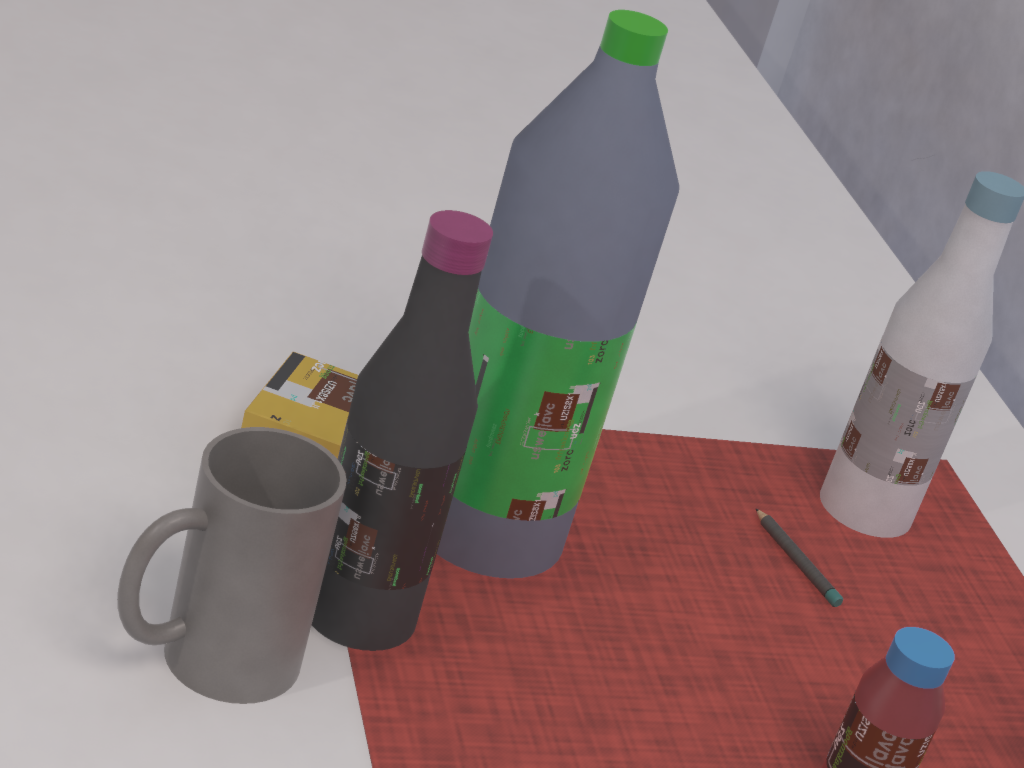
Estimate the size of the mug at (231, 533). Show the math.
Physical size ~ 13.0 cm
Opposite edges: (193, 690), (258, 427)
Size in the image = sqrt((258 - 193)**2 + (690 - 427)**2) = 271 px
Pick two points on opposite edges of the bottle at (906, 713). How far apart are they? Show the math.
Physical size ~ 4.2 cm
Opposite edges: (856, 690), (937, 727)
Size in the image = sqrt((937 - 856)**2 + (727 - 690)**2) = 89 px
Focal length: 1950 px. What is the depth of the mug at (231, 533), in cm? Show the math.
Distance from the camera = focal length * physical size / size in the image = 1950 * 13.0 / 271 = 93.5 cm
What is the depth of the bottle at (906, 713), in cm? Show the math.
Distance from the camera = focal length * physical size / size in the image = 1950 * 4.2 / 89 = 92.0 cm
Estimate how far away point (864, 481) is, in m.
1.182
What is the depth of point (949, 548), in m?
1.207
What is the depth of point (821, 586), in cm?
112.7
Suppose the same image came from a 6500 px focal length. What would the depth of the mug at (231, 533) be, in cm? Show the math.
Distance from the camera = focal length * physical size / size in the image = 6500 * 13.0 / 271 = 311.8 cm
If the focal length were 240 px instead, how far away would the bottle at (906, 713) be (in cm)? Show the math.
Distance from the camera = focal length * physical size / size in the image = 240 * 4.2 / 89 = 11.3 cm
